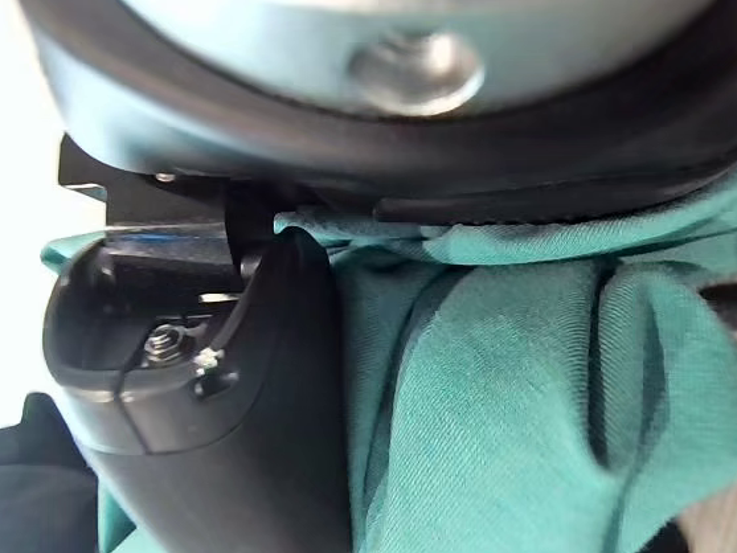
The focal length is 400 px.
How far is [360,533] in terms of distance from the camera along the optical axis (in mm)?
74

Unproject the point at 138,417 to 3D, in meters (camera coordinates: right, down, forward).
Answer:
(-0.029, 0.018, 0.051)

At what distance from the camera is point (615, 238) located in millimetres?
62

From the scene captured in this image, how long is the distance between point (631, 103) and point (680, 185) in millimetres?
17

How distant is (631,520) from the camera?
66 mm

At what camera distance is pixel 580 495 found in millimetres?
62

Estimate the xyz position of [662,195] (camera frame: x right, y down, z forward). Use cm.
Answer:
(4.6, -1.3, 6.1)

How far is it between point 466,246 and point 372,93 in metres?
0.032

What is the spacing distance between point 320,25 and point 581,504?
0.077m

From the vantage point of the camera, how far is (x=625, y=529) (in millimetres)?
66

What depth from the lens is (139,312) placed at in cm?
6.0

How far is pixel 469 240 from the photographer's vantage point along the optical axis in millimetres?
70

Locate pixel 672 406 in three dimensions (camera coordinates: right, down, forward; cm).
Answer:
(4.8, 2.1, 6.1)

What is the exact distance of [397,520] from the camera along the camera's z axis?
0.069 meters

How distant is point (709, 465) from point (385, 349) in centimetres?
5.6

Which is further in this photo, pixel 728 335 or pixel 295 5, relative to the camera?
pixel 728 335

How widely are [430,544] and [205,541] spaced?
0.122ft

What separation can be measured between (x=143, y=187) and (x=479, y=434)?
6.3cm

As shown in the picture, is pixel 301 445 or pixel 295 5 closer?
pixel 295 5

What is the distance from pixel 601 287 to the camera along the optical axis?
6.5 cm
